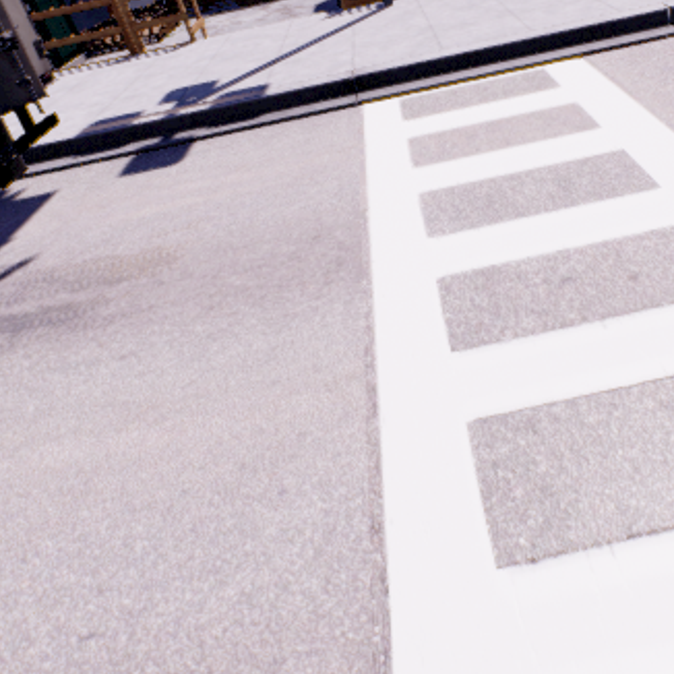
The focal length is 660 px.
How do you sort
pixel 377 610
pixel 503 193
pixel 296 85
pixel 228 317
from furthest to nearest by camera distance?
pixel 296 85
pixel 503 193
pixel 228 317
pixel 377 610

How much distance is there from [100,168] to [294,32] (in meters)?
5.13

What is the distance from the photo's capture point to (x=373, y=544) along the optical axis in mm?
3137

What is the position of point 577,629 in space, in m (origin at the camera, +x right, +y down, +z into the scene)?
(0.91, 1.07, 2.58)

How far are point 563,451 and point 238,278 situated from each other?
3038 mm

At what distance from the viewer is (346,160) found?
6780mm

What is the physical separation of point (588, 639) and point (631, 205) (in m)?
3.25

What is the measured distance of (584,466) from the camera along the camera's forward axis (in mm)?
3092

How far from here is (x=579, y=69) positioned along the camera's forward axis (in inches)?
287

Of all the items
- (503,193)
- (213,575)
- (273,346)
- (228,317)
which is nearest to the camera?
(213,575)

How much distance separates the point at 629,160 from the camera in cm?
523

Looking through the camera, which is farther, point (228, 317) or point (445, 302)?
point (228, 317)

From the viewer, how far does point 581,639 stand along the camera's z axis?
2547 mm

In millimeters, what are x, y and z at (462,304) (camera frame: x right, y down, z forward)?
(833, -226, 4299)

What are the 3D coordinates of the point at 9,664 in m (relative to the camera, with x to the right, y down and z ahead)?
(-1.32, 1.31, 3.26)

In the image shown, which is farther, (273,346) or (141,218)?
(141,218)

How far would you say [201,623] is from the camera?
10.2 feet

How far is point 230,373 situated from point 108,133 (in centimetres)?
581

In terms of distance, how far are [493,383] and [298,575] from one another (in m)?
1.37

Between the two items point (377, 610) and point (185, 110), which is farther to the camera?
point (185, 110)

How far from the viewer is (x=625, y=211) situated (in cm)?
463

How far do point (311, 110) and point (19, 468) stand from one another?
218 inches

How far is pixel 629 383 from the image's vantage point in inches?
133
